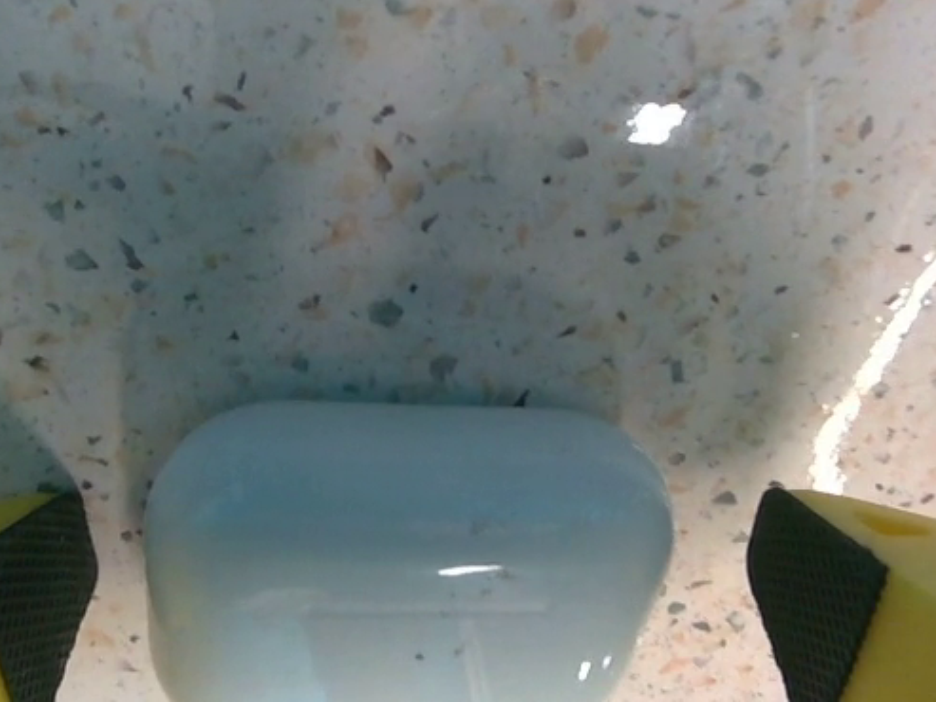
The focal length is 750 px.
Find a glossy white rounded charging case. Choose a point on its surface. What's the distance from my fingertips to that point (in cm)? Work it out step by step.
Where the fingertips would meet: pixel (418, 530), depth ≈ 9.3 cm
Glossy white rounded charging case: pixel (348, 551), depth ≈ 7.7 cm
Forward = object depth − fingertip depth = 7.7 − 9.3 = -1.6 cm
Right of the fingertips ≈ -0.7 cm
Down from the fingertips ≈ -0.4 cm
Total distance = √(forward² + right² + down²) = √((-1.6)² + (-0.7)² + (-0.4)²) = 1.8 cm
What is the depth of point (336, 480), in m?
0.078
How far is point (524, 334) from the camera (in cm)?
8.9
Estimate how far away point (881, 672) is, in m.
0.068
